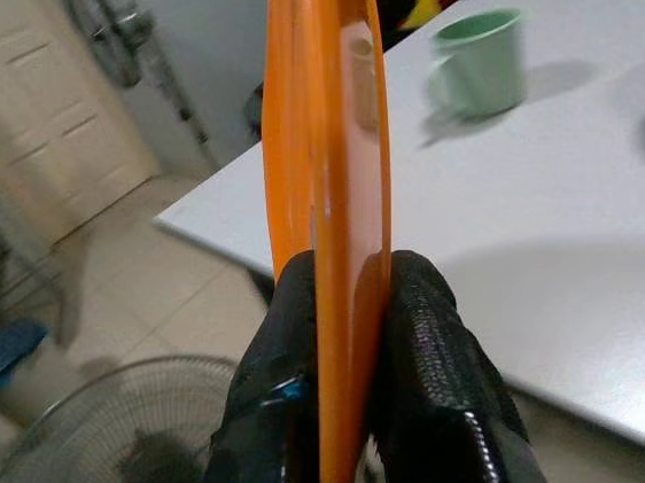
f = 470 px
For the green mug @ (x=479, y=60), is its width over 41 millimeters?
Yes
